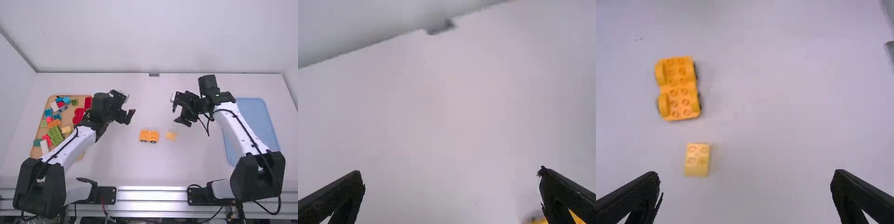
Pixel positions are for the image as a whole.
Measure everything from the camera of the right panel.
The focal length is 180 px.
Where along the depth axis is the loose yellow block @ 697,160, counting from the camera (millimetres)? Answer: 253 mm, roughly.
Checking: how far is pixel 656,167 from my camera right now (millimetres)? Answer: It's 266 mm away.
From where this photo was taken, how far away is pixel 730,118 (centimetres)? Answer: 29 cm from the camera.
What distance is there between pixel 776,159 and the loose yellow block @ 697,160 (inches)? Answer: Looks like 5 in.
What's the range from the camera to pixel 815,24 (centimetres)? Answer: Somewhere near 34 cm.
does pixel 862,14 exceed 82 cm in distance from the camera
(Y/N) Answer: N
